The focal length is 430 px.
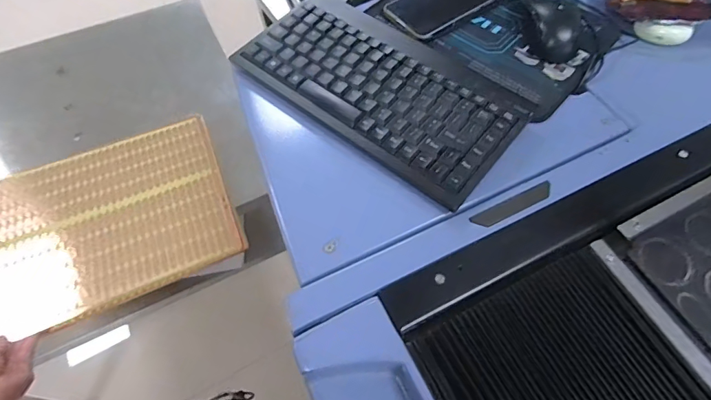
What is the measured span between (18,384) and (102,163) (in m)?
0.363

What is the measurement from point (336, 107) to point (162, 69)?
0.632 meters

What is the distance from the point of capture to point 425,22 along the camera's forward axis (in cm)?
50.4

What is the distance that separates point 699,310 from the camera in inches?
12.97

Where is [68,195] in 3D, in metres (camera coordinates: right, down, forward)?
(-0.472, -0.008, 0.721)

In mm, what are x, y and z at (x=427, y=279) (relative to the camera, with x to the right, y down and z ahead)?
(59, 65, 350)

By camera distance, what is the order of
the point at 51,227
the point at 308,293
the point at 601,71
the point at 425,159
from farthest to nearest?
the point at 51,227, the point at 601,71, the point at 425,159, the point at 308,293

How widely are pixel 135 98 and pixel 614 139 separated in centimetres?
83.8

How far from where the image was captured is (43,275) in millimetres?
652

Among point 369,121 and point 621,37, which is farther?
point 621,37

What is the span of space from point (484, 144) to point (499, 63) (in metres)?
0.139

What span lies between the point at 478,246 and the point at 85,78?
880 mm

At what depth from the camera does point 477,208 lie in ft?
1.239

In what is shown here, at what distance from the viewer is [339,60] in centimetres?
44.8

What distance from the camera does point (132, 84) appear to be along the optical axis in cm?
87.0

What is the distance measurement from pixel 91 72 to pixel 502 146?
2.820 ft

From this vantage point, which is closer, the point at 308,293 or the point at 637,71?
the point at 308,293

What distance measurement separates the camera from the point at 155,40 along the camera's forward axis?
92.6 centimetres

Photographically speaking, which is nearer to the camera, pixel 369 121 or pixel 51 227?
pixel 369 121

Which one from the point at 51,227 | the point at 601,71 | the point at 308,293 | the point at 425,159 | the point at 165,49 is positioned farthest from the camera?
the point at 165,49

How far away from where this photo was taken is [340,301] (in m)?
0.343

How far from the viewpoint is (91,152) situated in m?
0.764

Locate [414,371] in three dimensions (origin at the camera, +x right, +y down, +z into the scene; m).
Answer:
(0.044, 0.126, 0.317)
